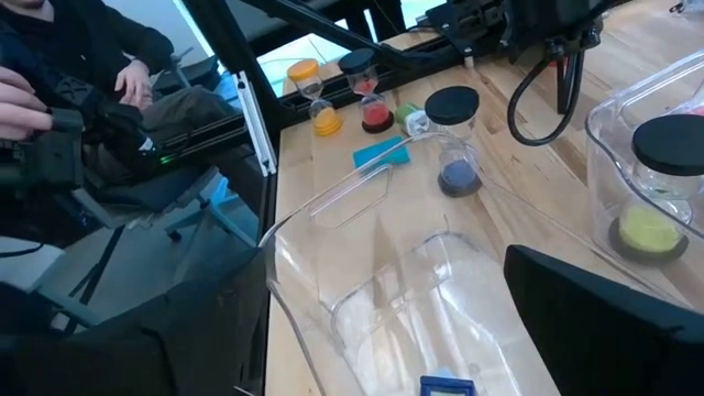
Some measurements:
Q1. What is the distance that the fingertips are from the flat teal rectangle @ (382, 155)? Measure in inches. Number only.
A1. 13.0

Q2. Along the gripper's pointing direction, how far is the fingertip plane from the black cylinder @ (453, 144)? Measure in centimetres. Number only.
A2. 21.5

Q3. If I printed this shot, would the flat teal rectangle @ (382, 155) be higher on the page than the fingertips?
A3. yes

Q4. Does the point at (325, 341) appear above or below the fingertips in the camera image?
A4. below

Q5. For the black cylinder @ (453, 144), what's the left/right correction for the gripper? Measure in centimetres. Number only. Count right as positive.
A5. 7.2

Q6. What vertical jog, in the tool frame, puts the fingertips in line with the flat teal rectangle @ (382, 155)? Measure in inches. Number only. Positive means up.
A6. -1.9

